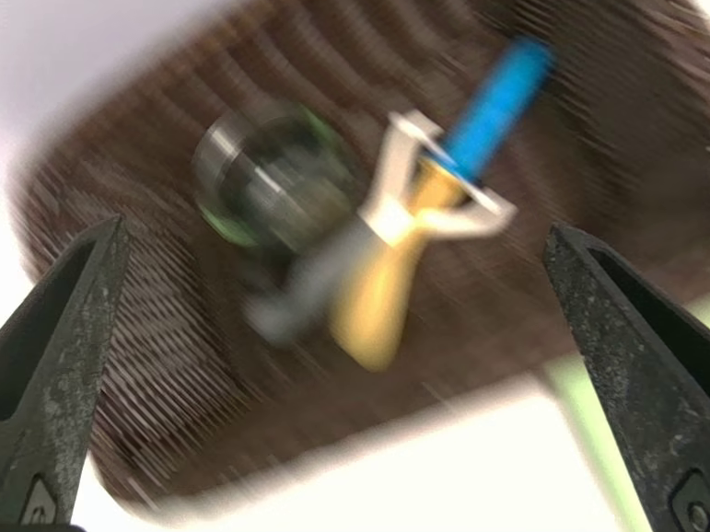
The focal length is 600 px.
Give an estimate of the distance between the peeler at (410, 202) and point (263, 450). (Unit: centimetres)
14.5cm
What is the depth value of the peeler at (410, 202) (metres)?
0.310m
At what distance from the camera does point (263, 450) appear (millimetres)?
235mm
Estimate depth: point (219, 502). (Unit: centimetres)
24.3cm
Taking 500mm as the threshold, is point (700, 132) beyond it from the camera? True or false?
false
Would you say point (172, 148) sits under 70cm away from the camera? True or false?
true
